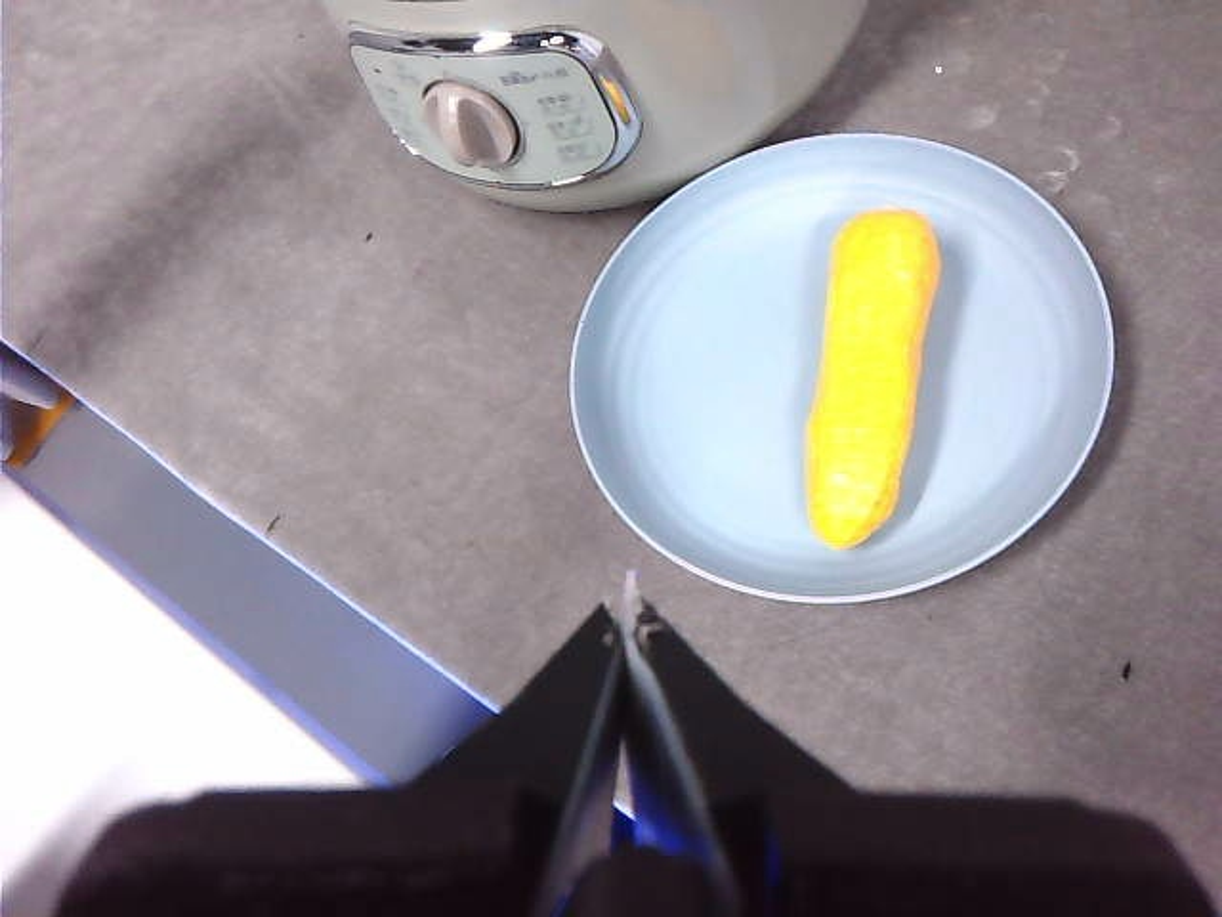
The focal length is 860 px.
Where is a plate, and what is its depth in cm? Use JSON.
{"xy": [669, 363], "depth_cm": 36.1}
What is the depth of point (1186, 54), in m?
0.357
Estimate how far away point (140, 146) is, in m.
0.536
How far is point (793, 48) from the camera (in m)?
0.343
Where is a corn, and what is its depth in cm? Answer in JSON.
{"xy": [871, 377], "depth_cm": 30.3}
